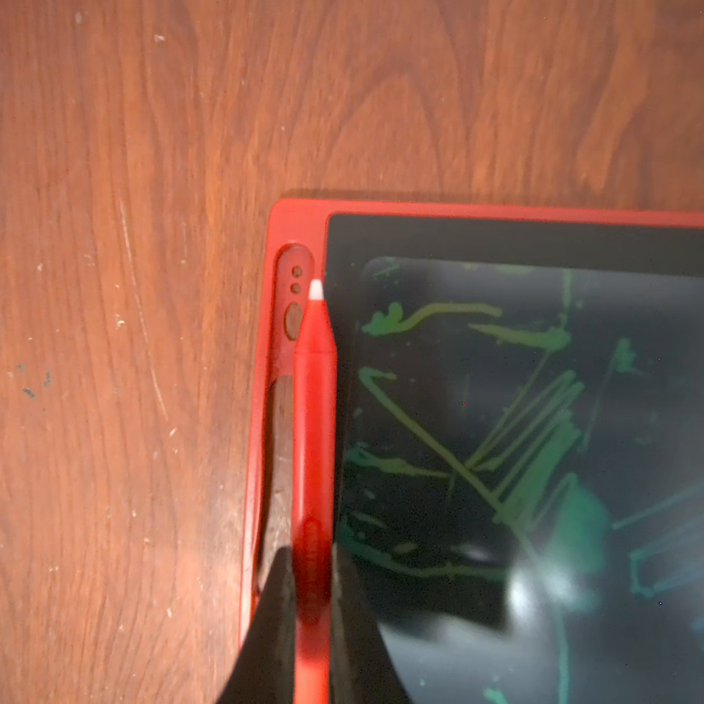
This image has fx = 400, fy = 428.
I need to know whether the red stylus at (x=312, y=426) is less than 0.06 meters from the hand's fingertips. Return a boolean.
Answer:
true
How far left/right, up/down and in/out from the fingertips is the red-framed writing tablet at (x=654, y=457)?
Answer:
right by 0.073 meters, then up by 0.030 meters, then forward by 0.005 meters
